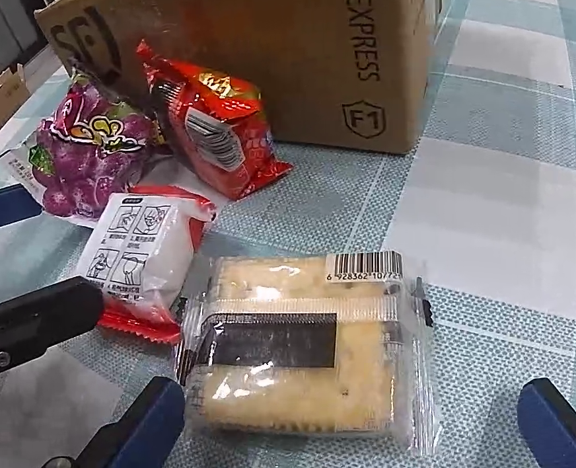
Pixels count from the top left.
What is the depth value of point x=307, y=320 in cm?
12.1
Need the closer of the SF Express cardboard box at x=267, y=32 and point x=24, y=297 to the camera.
point x=24, y=297
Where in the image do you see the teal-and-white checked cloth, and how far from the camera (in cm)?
x=563, y=210, 14.4 centimetres
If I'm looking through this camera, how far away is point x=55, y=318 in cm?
10.5
